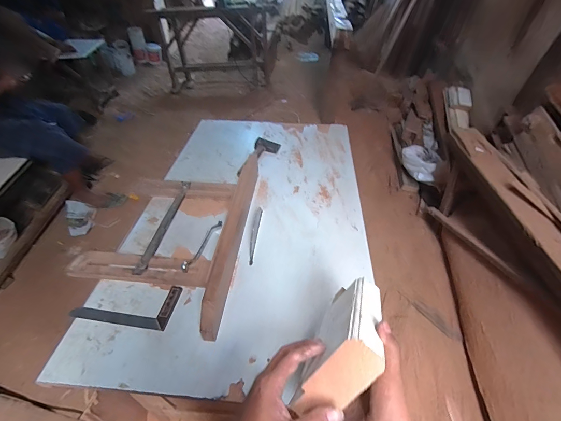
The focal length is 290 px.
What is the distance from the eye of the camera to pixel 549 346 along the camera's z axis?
982mm

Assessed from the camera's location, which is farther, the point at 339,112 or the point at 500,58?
the point at 339,112

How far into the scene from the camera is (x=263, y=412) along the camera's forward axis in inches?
13.30

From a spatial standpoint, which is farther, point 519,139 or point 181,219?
point 519,139

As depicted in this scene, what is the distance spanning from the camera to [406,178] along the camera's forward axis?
2101mm

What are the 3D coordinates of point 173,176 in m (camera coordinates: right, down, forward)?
(-0.405, -0.130, 1.104)

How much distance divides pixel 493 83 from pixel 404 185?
2.490 ft

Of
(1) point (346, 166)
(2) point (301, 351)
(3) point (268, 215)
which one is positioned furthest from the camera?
(1) point (346, 166)

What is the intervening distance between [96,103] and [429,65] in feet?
8.836

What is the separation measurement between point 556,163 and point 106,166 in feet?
8.584

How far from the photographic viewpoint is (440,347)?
136.5 centimetres

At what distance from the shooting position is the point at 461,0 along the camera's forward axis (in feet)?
6.337

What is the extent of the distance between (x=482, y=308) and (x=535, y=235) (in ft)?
1.470

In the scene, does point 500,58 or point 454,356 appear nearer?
point 454,356

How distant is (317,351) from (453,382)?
125.0cm

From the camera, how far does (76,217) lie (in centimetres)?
195.3

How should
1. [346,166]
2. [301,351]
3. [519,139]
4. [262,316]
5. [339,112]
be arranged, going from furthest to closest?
[339,112]
[519,139]
[346,166]
[262,316]
[301,351]

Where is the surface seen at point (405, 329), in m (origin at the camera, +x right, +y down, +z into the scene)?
(0.612, 0.580, 1.425)

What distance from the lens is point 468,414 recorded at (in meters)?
1.177

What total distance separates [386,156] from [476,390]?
1.542 metres

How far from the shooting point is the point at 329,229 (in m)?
0.898

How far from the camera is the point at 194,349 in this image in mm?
650

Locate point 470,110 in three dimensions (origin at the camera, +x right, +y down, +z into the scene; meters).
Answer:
(1.171, -0.616, 1.803)
